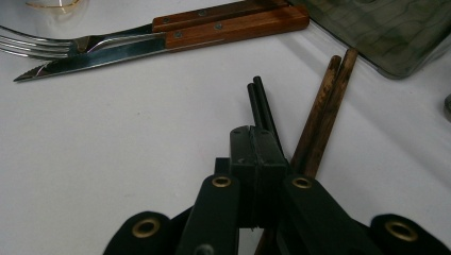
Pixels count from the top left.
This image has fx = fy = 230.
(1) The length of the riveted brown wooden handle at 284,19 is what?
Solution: ~9.5 cm
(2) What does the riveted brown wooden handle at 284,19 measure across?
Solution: ~1.5 cm
